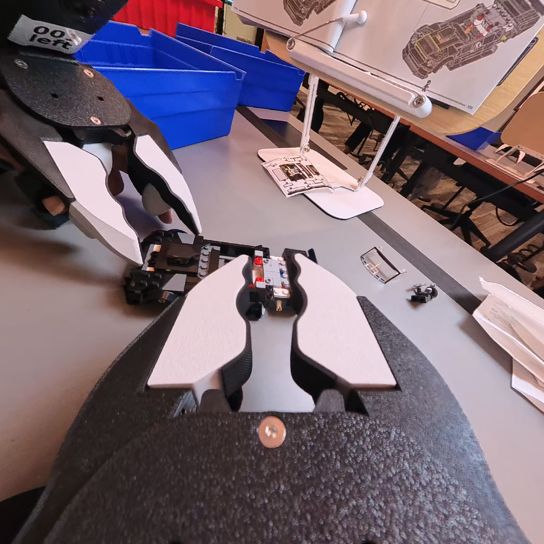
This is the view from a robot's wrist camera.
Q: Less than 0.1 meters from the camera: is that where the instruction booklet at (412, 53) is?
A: No
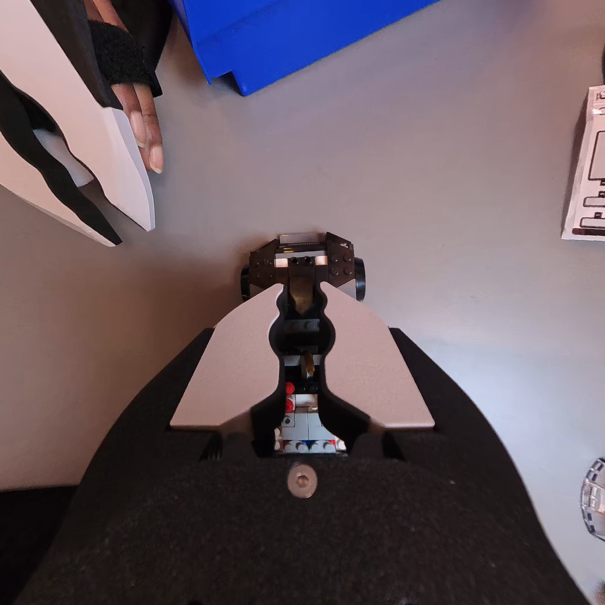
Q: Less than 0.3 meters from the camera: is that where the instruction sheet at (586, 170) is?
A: Yes
